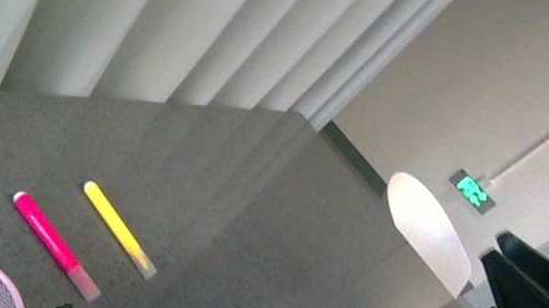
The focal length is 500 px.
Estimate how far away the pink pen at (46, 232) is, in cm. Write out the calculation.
True span ≈ 12.8 cm
Edges: (17, 193), (95, 297)
Span in the image = √((95 − 17)² + (297 − 193)²) = 130 px
Depth = focal length × true span ÷ span in the image = 500 × 12.8 ÷ 130 = 49.2 cm
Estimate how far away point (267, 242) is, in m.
0.743
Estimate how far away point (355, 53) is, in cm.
109.9
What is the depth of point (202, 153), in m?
0.790
